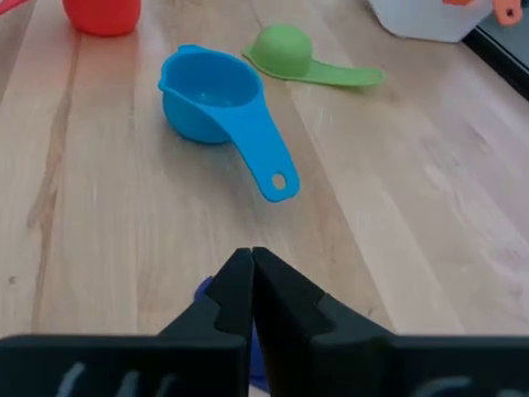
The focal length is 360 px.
The light blue cup at (216, 111) sits 14 cm from the gripper's fingertips.
For the fingers to line up with the red cup at (106, 25), the hand should shift 11 cm to the left.
In tool coordinates, the vertical delta from the gripper's pointing axis to the red cup at (106, 25) is 9 cm up.
The remaining forward travel before the fingers are even with the red cup at (106, 25) is 25 cm.
